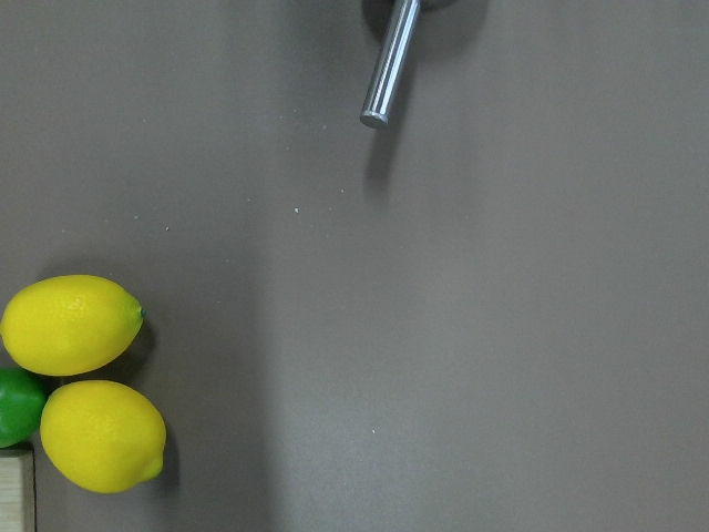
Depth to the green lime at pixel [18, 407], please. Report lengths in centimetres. about 34.0 centimetres
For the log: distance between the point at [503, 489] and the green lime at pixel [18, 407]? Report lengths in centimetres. about 34.6 centimetres
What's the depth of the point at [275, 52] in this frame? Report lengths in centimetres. about 38.3 centimetres
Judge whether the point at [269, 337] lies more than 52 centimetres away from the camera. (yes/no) no
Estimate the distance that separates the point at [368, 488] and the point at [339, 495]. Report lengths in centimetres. about 2.2 centimetres
